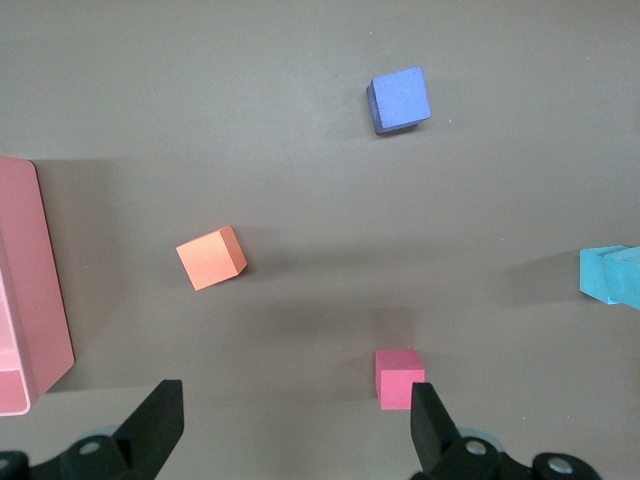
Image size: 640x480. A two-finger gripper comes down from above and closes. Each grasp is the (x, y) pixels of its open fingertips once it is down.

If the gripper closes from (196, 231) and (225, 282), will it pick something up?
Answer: Yes

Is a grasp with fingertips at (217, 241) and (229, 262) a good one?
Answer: No

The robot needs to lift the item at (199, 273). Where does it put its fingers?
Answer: [[198, 228], [228, 282]]

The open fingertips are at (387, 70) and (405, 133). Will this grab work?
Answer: Yes

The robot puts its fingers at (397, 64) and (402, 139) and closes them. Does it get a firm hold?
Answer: Yes

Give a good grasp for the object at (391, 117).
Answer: [[372, 74], [420, 128]]

